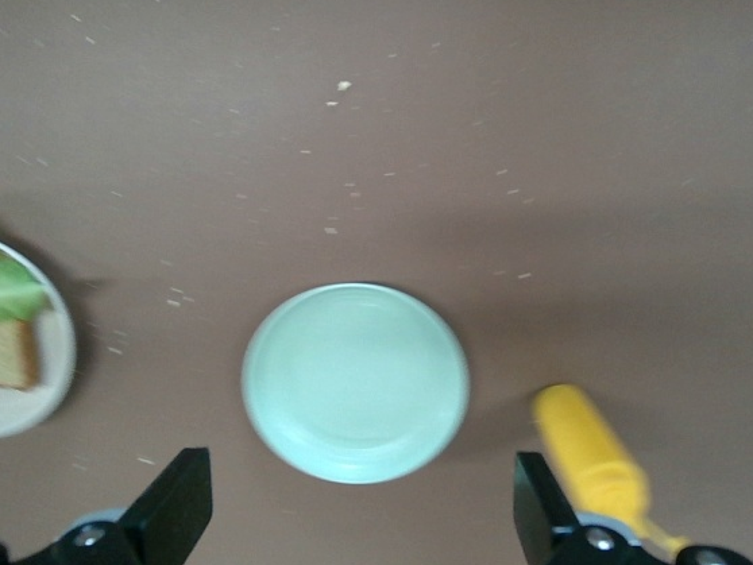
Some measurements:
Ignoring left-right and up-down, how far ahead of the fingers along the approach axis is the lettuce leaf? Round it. Approx. 0.29 metres
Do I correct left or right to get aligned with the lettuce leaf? Left
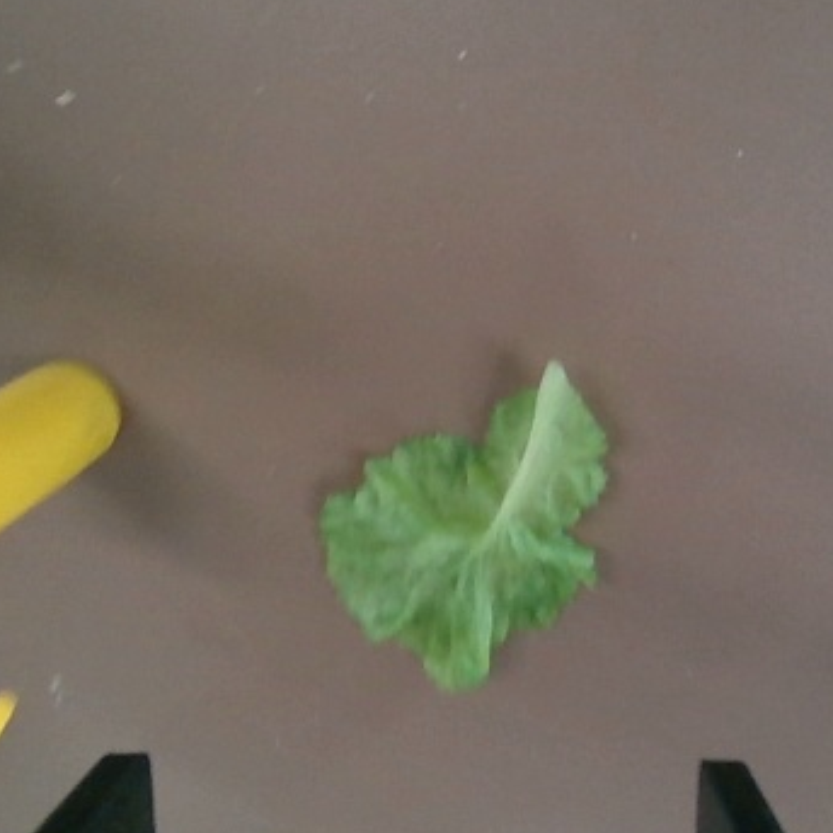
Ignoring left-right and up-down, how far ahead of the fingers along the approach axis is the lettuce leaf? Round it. Approx. 0.25 metres
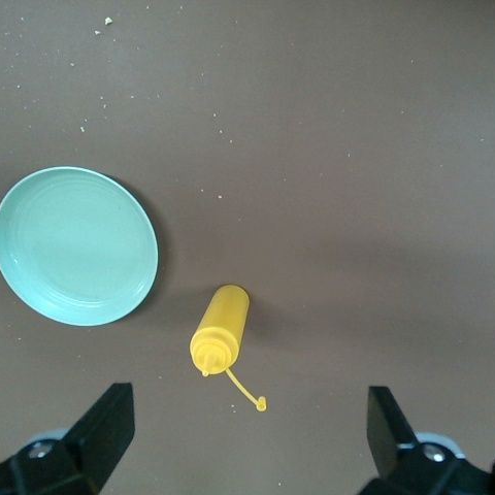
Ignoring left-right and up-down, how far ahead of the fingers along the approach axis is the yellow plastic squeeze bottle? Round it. Approx. 0.21 metres
